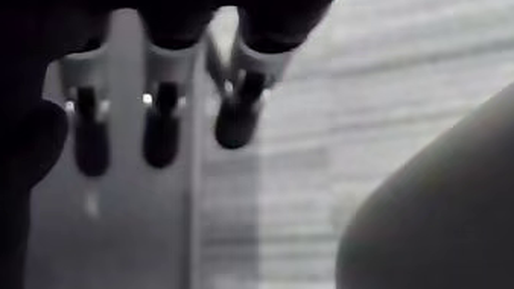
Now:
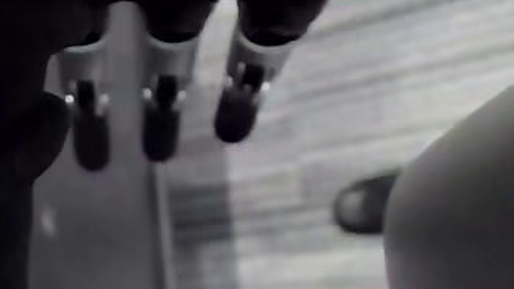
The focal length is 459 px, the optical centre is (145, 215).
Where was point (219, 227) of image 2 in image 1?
[245, 248]
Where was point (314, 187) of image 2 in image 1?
[344, 218]
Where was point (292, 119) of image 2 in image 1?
[329, 149]
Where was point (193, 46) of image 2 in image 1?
on the gripper
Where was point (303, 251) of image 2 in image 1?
[328, 280]
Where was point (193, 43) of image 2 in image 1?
on the gripper
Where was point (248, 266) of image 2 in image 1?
out of view
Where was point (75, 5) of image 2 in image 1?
on the gripper
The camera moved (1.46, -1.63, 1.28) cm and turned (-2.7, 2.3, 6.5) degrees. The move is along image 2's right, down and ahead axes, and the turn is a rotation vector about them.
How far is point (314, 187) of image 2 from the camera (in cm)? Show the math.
In image 1: (344, 218)
Lens distortion: small
With the camera's turn undone = (344, 218) rotated by (2.7, -2.3, -6.5) degrees = (321, 175)
Shift in y = 175 - 187 = -12 px
Pixels from centre = 175 - 215 = -40 px
Depth = (focal length · move down - pixels from centre · move ahead) / shift = (459 · (-1.63) - (-40) · 1.28) / (-12) = (-748.17 - (-51.2)) / (-12) = -696.97 / (-12) = 58.1 cm
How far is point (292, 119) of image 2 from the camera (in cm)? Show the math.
In image 1: (329, 149)
Lens distortion: small
With the camera's turn undone = (329, 149) rotated by (2.7, -2.3, -6.5) degrees = (300, 109)
Shift in y = 109 - 119 = -10 px
Pixels from centre = 109 - 215 = -106 px
Depth = (focal length · move down - pixels from centre · move ahead) / shift = (459 · (-1.63) - (-106) · 1.28) / (-10) = (-748.17 - (-135.68)) / (-10) = -612.49 / (-10) = 61.2 cm
